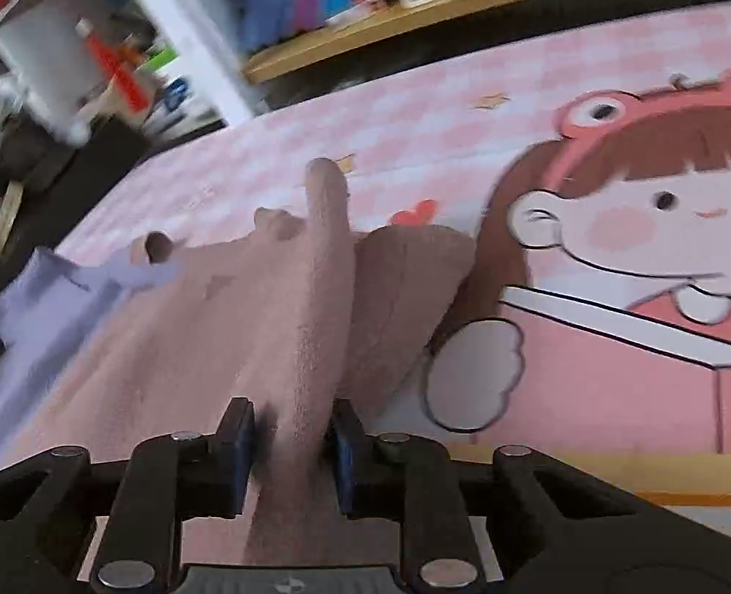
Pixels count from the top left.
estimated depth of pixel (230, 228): 34.4cm
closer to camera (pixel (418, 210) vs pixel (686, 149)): pixel (686, 149)
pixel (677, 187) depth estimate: 18.9cm
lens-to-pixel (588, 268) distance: 18.4cm
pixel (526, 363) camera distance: 16.9cm
